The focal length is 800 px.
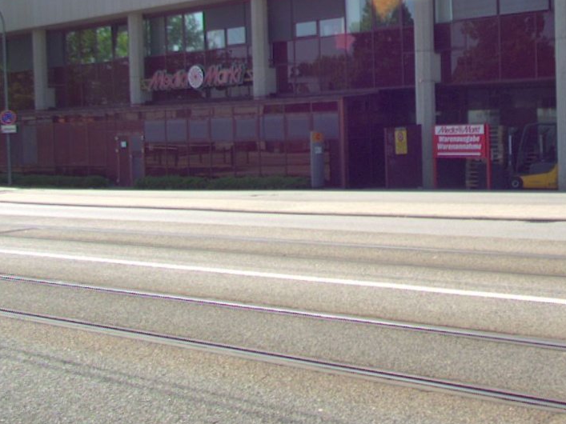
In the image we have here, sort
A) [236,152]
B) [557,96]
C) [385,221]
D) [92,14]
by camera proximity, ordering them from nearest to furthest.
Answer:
[385,221]
[557,96]
[236,152]
[92,14]

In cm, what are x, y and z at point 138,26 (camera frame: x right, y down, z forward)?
(-613, -782, 3536)

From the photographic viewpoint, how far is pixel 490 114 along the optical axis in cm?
2715

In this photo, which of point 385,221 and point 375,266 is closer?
point 375,266

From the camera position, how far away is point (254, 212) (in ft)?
60.1

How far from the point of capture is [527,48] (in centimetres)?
2352

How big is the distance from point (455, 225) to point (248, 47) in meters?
19.5

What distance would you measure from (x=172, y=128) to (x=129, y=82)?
487 centimetres

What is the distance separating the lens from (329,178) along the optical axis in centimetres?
2694

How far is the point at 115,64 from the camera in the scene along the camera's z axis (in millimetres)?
37562

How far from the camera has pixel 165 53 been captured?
115ft

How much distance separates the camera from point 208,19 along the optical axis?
33.0 metres

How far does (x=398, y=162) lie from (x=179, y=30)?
45.4 feet

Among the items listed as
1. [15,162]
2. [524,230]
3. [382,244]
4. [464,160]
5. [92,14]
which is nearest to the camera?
[382,244]

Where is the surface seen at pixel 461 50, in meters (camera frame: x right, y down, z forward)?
(5.79, -5.08, 25.11)

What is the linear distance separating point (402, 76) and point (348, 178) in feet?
12.7

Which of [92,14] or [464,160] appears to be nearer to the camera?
[464,160]

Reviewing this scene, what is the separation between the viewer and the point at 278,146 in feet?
93.2

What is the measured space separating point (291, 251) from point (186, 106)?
25.5 metres

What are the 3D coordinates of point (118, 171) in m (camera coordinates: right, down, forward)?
(-6.70, -1.68, 34.45)

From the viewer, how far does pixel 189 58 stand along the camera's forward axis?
34.2 metres

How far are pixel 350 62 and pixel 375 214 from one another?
527 inches
